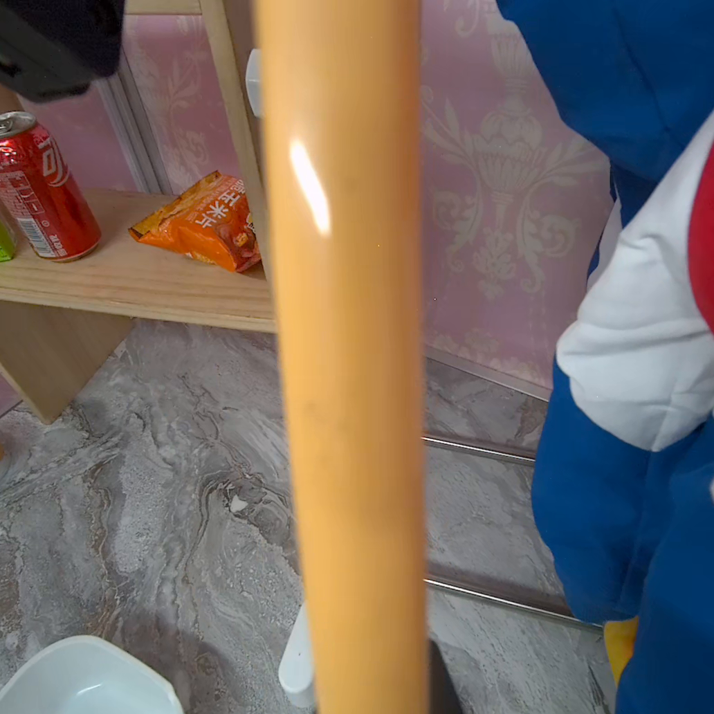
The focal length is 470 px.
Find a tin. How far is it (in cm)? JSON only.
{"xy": [19, 156], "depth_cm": 41.0}
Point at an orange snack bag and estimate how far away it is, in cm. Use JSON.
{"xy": [199, 225], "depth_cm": 43.4}
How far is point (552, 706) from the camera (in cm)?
40.3
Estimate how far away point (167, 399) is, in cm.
65.3
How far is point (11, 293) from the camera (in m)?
0.46
